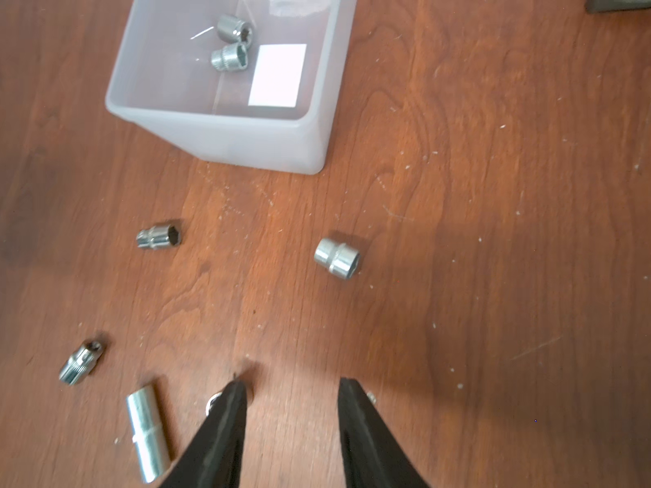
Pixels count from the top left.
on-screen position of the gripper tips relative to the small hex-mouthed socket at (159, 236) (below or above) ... below
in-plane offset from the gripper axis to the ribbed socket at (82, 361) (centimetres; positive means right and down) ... (-14.8, +6.7)
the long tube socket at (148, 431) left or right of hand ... left
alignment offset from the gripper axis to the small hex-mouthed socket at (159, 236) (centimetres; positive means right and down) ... (-9.6, -0.5)
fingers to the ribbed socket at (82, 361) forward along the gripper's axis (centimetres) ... 7.2
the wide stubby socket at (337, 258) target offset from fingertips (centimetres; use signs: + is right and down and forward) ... (+2.3, -1.1, +7.2)
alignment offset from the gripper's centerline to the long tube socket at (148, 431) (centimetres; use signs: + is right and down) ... (-9.2, +8.7)
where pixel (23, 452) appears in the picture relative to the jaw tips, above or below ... below
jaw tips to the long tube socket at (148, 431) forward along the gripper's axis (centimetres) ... 4.0
